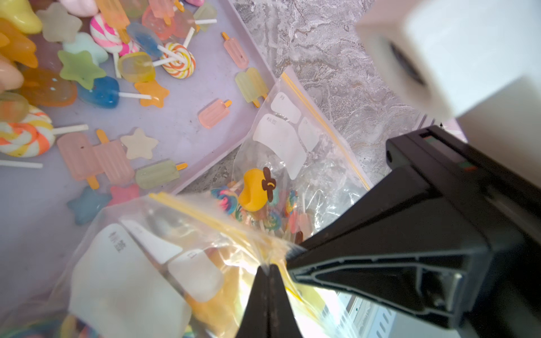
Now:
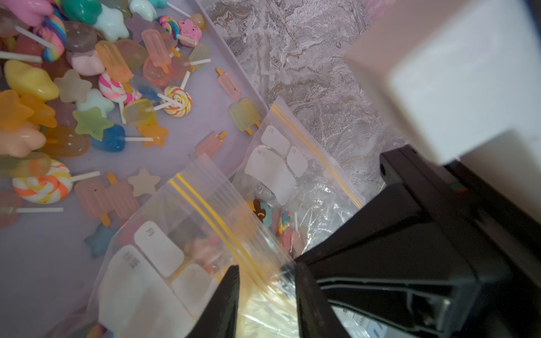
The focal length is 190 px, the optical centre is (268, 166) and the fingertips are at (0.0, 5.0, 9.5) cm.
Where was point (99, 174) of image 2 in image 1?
[86, 129]
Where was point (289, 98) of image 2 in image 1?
[297, 74]
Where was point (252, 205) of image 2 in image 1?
[262, 173]
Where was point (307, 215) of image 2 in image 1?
[315, 197]
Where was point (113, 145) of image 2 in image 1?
[105, 99]
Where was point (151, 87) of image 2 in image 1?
[151, 36]
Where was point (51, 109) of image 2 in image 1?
[30, 42]
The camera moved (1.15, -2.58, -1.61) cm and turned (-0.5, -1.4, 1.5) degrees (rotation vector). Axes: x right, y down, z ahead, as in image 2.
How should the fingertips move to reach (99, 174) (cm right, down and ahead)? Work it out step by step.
Match in image 1: (86, 129)
Lens distortion: small
Without the rotation = (86, 129) rotated by (0.5, 1.4, -1.5) degrees = (94, 133)
Disparity in y = 133 - 174 = -41 px
Pixels from centre = 133 - 166 = -33 px
Depth = (focal length * move down - pixels from centre * move ahead) / disparity = (190 * (-2.58) - (-33) * (-1.61)) / (-41) = (-490.2 - 53.13) / (-41) = -543.33 / (-41) = 13.3 cm
Right of the camera = (x - centre x) * depth / focal length = (99 - 268) * 13.3 / 190 = -11.8 cm
Down from the camera = (y - centre y) * depth / focal length = (174 - 166) * 13.3 / 190 = 0.6 cm
Offset = (right, down, depth) - fingertips = (-11.8, 0.6, 13.3) - (0.0, 5.0, 9.5) = (-11.8, -4.4, 3.8) cm
Would the fingertips close on that exact spot? no
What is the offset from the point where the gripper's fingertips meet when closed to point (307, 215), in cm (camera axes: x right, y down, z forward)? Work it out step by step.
Match in image 1: (315, 197)
Lens distortion: small, but non-square pixels can throw off triangulation
Estimated depth ~ 22.2 cm
Right of the camera ~ 4.6 cm
Down from the camera ~ 5.4 cm
Offset = (right, down, depth) - fingertips = (4.6, 5.4, 22.2) - (0.0, 5.0, 9.5) = (4.6, 0.4, 12.7) cm
Would the fingertips close on that exact spot? no
